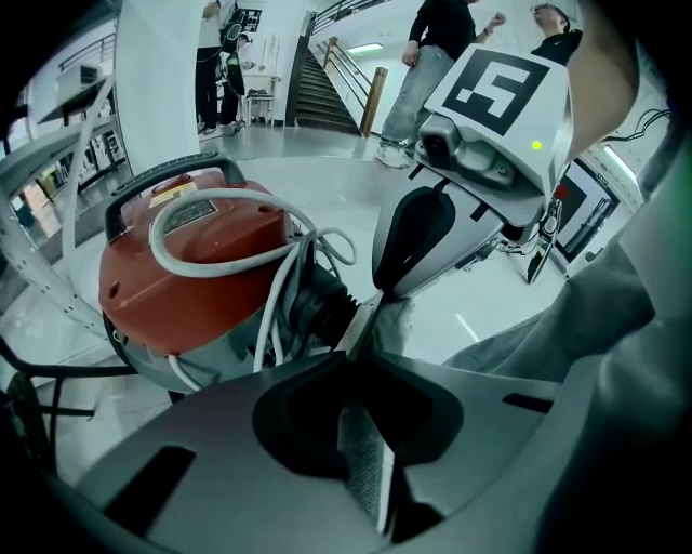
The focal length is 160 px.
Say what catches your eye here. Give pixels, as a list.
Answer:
- vacuum cleaner (162, 281)

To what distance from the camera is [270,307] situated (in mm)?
115

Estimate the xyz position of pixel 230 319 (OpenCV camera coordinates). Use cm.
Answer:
(-9.1, 3.5, 10.9)

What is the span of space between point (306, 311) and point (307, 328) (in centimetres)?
1.6

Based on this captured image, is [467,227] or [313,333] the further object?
[313,333]

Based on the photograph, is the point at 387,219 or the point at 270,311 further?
the point at 387,219

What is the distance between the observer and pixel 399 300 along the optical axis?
13.7 centimetres

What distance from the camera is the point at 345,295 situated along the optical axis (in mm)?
153

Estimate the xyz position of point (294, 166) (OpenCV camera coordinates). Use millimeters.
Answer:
(-269, -545, 712)

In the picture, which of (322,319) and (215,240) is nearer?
(215,240)

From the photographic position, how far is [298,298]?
0.132 metres

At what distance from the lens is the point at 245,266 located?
9.4cm

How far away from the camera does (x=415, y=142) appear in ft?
3.410

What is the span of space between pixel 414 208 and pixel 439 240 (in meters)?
0.044

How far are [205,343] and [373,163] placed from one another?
3.813 feet

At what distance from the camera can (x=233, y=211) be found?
0.353 ft

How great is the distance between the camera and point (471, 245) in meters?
0.091

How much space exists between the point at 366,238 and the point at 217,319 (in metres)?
0.833
